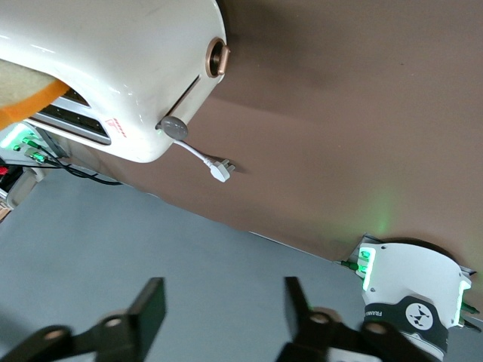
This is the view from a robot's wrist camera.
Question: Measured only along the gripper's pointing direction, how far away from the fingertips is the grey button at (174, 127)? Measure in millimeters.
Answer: 98

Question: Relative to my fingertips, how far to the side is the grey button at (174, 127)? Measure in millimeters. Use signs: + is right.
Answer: -49

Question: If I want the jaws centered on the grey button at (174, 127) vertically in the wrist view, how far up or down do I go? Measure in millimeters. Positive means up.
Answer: 87

